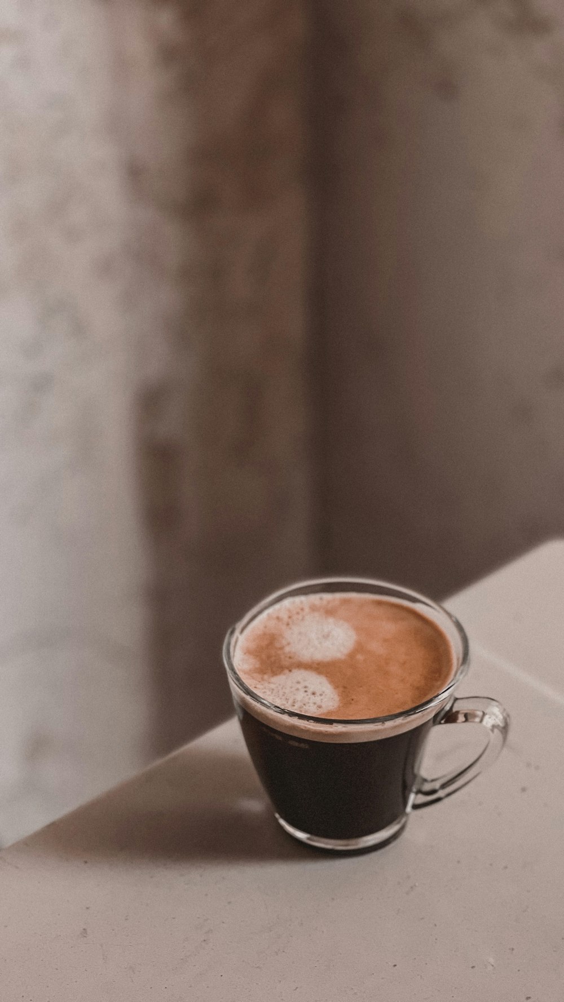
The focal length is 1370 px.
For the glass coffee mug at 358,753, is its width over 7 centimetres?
Yes
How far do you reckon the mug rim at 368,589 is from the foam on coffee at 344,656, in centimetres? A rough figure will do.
Around 5 centimetres
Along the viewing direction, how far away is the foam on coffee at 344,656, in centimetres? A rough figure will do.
Around 50 centimetres
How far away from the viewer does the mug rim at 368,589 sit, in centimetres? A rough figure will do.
Around 54 centimetres
